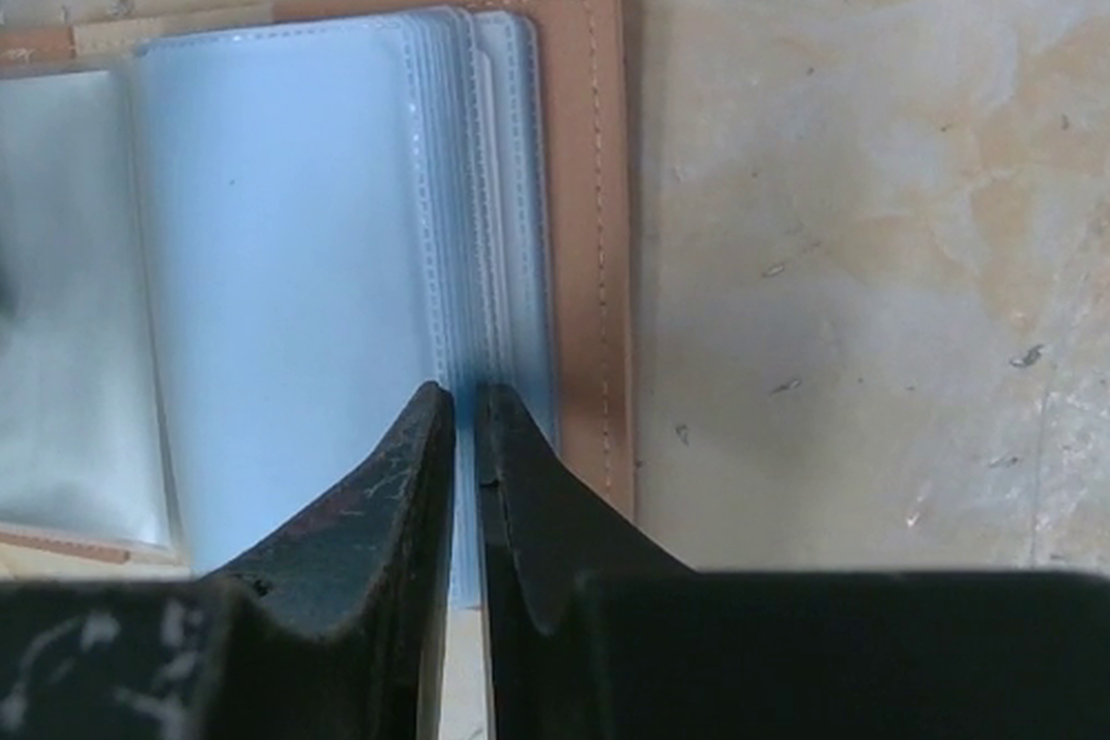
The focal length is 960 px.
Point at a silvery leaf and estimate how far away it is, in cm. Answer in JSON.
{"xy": [29, 286], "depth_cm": 18.9}
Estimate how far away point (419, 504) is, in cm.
10.8
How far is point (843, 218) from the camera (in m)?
0.14
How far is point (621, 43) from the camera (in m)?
0.15
